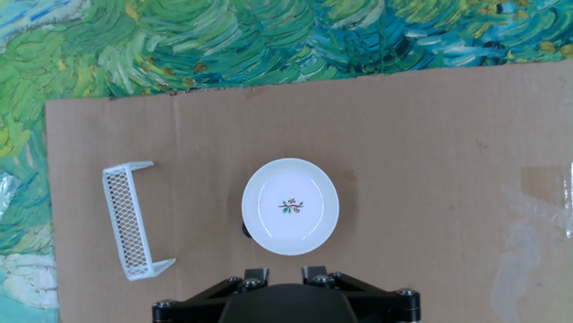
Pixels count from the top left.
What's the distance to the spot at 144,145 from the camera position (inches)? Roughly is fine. The depth is 18 in.
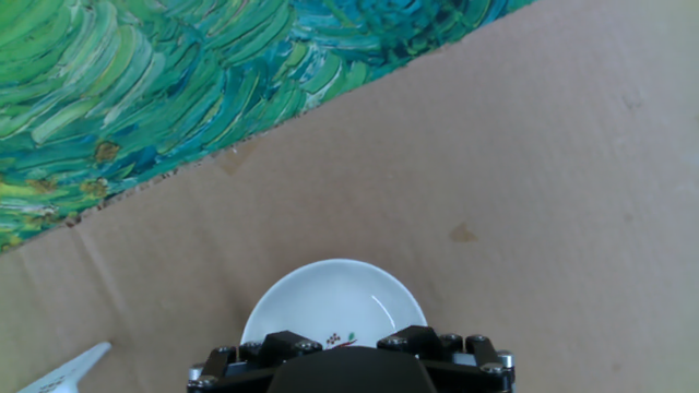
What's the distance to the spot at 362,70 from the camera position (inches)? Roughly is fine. The depth is 12 in.
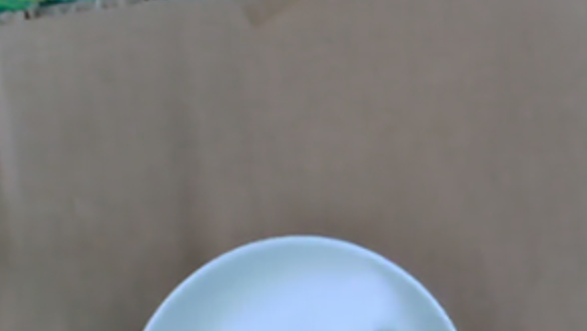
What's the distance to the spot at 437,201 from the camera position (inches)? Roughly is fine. The depth is 11 in.
